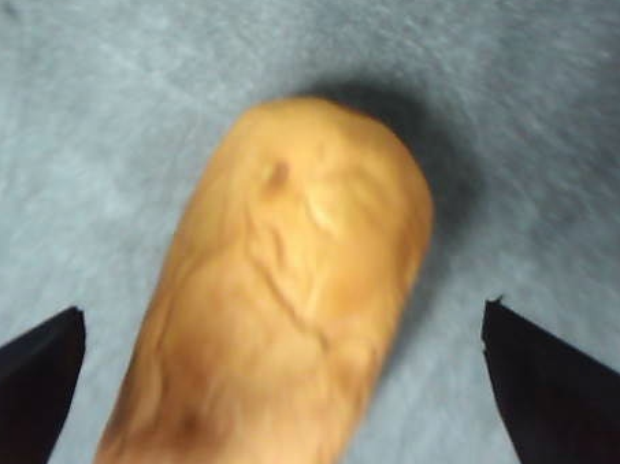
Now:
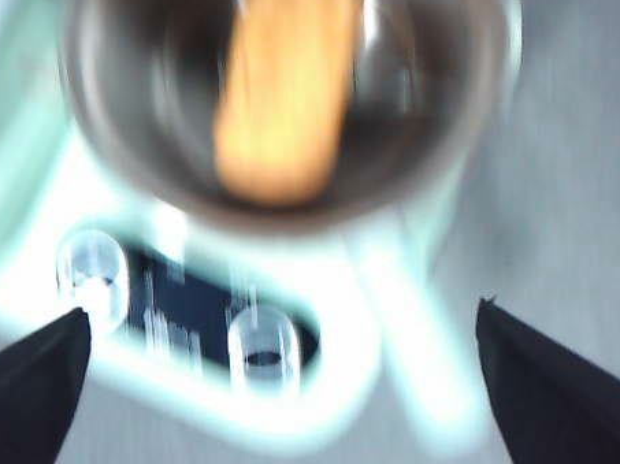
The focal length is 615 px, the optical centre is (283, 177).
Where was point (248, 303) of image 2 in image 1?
out of view
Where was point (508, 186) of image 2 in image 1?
out of view
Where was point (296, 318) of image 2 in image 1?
out of view
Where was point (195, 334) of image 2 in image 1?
out of view
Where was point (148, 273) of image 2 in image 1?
out of view
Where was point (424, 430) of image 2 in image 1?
out of view
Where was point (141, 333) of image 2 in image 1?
out of view
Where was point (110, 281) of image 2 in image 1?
out of view
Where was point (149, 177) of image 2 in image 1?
out of view
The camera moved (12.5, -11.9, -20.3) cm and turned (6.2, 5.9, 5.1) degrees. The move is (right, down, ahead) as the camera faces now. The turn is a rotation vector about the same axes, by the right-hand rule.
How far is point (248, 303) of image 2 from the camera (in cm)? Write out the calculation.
Same point in image 1: out of view, so can't triangulate
Depth ≈ 28.8 cm
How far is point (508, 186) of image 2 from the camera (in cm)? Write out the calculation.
Same point in image 1: out of view, so can't triangulate
Depth ≈ 34.5 cm
